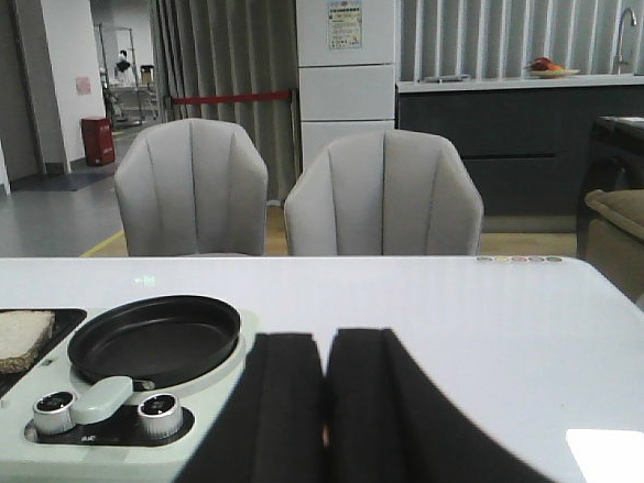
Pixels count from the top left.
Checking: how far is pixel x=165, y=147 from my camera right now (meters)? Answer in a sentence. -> The z-distance from the camera to pixel x=165, y=147 is 1.800m.
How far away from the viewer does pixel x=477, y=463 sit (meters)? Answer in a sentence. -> Pixel x=477, y=463 lies at roughly 0.073m from the camera.
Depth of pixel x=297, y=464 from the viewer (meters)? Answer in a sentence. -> Pixel x=297, y=464 lies at roughly 0.076m from the camera.
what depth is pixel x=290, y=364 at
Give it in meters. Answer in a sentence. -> Pixel x=290, y=364 appears at a camera distance of 0.103m.
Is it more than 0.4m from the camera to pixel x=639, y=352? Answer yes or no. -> yes
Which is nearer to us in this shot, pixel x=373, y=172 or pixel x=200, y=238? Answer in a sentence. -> In this photo, of pixel x=373, y=172 and pixel x=200, y=238, the one closer to the camera is pixel x=373, y=172.
